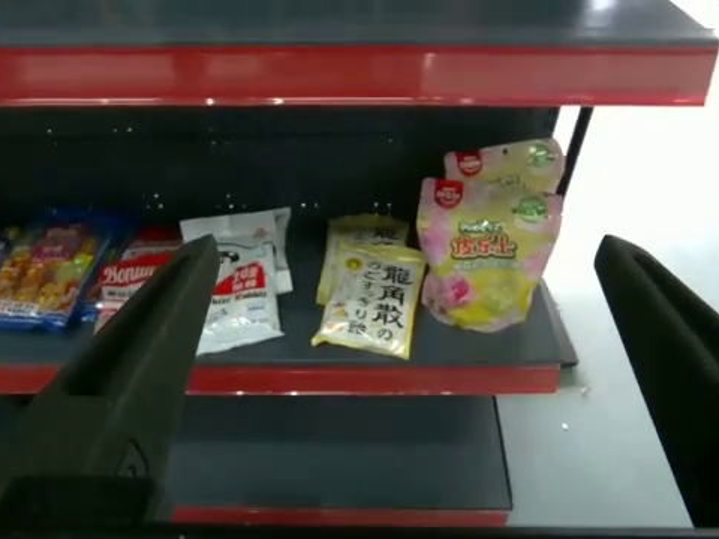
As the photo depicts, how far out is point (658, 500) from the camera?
42.99 inches

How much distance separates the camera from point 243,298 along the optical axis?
0.680 m

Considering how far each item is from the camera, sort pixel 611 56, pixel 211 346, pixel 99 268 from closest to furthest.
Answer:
pixel 611 56
pixel 211 346
pixel 99 268

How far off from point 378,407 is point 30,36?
2.911 feet

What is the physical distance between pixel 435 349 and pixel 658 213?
1.390m

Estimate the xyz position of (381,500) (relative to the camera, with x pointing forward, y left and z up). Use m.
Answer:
(0.946, -0.044, -0.439)

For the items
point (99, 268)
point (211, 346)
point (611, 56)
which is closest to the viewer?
point (611, 56)

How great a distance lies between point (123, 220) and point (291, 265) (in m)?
0.296

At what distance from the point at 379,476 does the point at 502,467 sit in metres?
0.245

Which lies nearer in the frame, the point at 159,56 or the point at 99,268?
the point at 159,56

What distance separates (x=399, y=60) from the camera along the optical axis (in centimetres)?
34.0

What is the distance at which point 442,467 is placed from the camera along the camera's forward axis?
3.228 ft

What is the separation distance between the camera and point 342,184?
80.2 cm

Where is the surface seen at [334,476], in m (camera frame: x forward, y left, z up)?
(0.974, 0.046, -0.404)

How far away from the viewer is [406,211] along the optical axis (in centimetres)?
84.1

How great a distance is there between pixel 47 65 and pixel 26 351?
0.470 m

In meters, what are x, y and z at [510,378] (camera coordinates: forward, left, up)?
(0.657, -0.201, -0.144)

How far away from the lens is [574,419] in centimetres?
121.5

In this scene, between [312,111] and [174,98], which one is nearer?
[174,98]

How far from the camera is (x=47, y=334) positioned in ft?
2.272

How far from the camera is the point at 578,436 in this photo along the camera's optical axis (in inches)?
46.83

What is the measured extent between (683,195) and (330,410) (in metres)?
1.475
